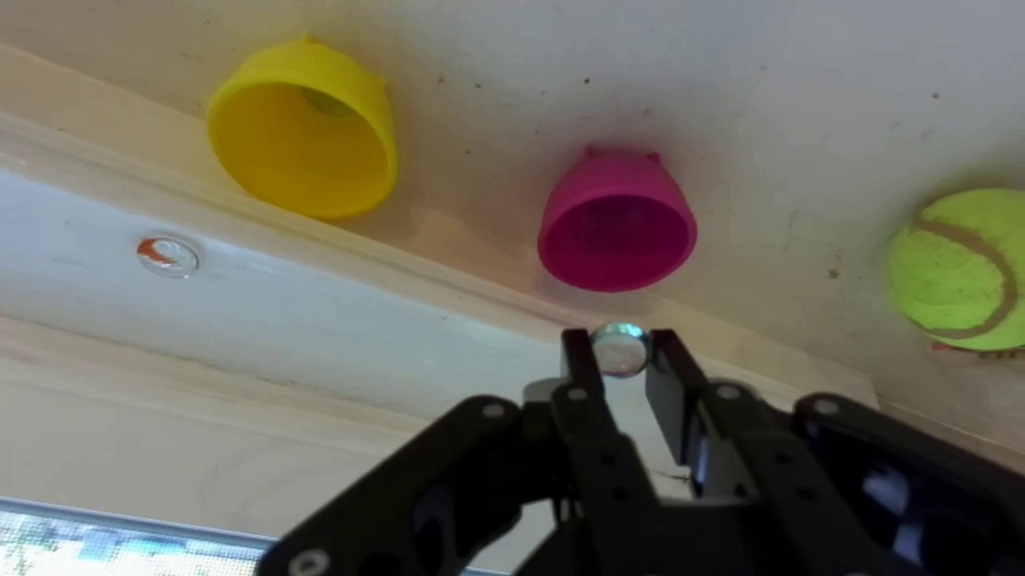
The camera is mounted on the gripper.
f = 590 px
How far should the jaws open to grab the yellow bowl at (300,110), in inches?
2.3 in.
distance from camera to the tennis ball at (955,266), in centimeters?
21.4 cm.
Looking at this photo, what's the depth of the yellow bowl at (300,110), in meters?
0.203 m.
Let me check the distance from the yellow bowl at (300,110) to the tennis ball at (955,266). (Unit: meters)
0.240 m.
